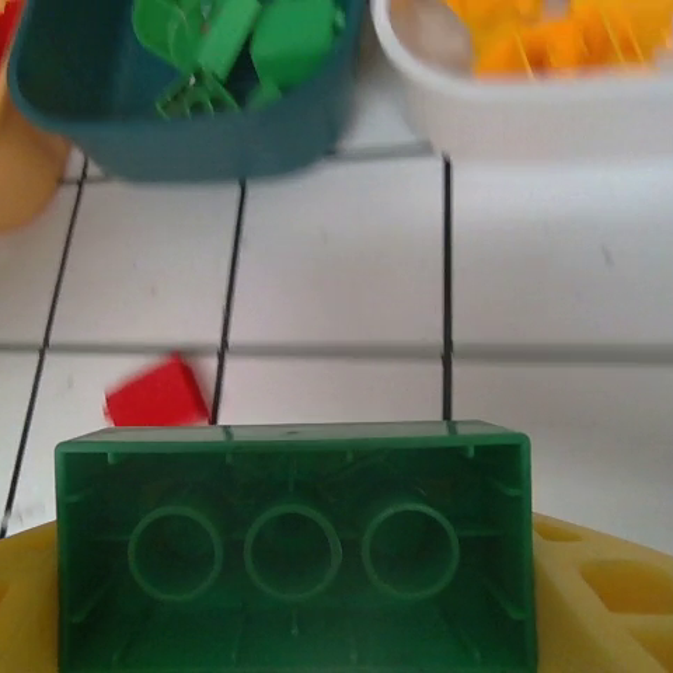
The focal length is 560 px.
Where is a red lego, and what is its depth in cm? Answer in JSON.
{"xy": [164, 396], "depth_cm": 24.2}
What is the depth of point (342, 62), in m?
0.208
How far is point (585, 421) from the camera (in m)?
0.207
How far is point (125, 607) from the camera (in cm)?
8.1
